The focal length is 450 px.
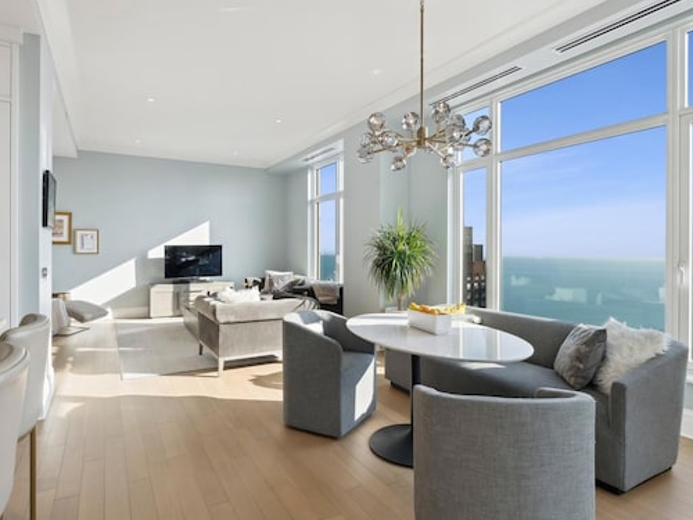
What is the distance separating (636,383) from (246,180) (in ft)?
27.0

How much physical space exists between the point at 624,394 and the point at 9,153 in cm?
411

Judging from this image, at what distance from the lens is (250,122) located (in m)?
6.35

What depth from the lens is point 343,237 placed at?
277 inches

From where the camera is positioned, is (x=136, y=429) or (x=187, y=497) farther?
(x=136, y=429)

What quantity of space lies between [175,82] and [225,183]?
4396 millimetres

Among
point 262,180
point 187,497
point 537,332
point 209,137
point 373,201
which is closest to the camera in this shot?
point 187,497

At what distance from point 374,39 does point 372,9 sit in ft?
1.61

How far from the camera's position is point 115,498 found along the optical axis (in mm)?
2272

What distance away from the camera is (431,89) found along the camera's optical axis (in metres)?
4.76

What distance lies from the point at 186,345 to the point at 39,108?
330 centimetres

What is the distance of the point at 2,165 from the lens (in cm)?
307

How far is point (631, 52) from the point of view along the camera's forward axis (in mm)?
3573

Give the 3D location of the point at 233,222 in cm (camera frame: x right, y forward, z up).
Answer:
(-235, 923, 78)

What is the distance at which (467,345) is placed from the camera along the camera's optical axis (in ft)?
7.75

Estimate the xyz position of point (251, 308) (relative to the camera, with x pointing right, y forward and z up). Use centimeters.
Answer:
(-96, 452, -49)

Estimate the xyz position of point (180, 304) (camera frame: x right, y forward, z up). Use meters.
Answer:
(-3.06, 8.23, -0.82)

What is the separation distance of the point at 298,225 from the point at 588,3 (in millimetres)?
6721

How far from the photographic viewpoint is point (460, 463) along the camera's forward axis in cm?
166

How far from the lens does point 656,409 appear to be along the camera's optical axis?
96.3 inches

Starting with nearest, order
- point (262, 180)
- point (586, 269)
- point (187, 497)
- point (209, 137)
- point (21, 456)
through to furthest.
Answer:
1. point (187, 497)
2. point (21, 456)
3. point (586, 269)
4. point (209, 137)
5. point (262, 180)

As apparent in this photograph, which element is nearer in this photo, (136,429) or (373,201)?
(136,429)

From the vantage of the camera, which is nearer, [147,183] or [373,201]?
[373,201]
